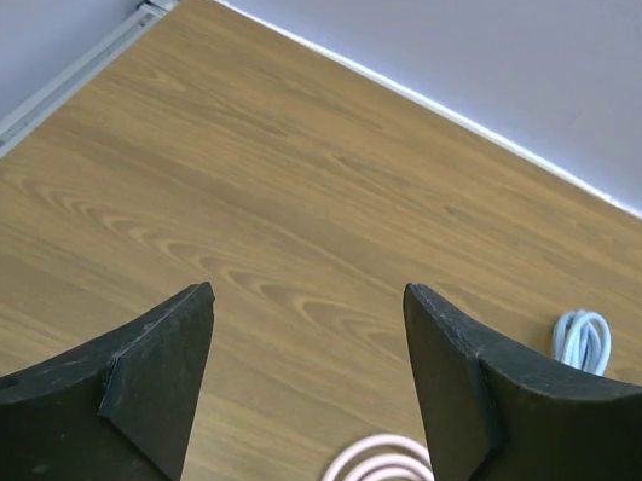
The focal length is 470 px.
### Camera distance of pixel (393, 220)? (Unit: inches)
~17 inches

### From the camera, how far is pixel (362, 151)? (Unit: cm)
~48 centimeters

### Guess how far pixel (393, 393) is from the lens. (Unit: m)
~0.35 meters

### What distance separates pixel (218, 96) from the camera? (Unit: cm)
~46 centimeters

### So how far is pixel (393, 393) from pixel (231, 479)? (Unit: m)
~0.13 meters

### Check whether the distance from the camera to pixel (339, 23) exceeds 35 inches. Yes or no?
No

